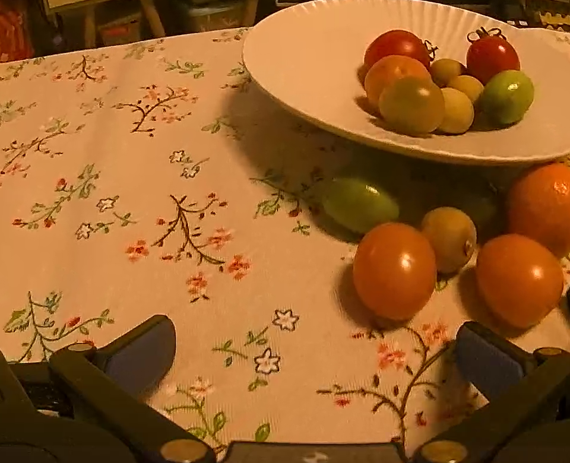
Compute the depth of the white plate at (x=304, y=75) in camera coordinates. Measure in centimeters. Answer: About 23.7 centimeters
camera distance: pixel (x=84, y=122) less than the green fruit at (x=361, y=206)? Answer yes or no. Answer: No
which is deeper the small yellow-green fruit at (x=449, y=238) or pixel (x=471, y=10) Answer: Pixel (x=471, y=10)
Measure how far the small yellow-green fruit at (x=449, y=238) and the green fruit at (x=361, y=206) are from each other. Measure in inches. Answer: About 1.5 inches
